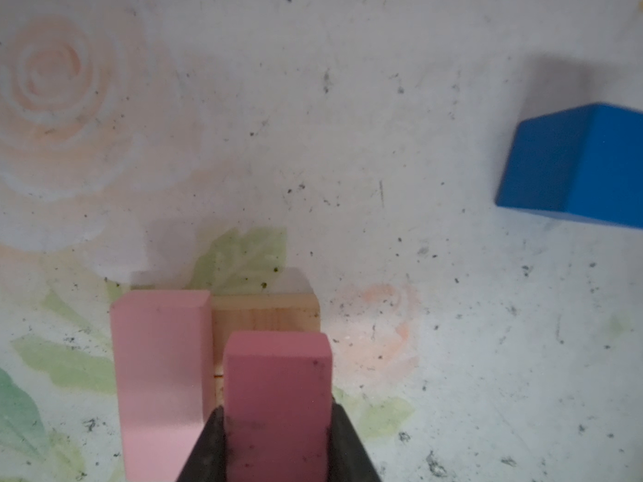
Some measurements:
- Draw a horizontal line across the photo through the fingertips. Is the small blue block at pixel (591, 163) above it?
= yes
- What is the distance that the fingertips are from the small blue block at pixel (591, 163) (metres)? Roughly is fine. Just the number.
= 0.12
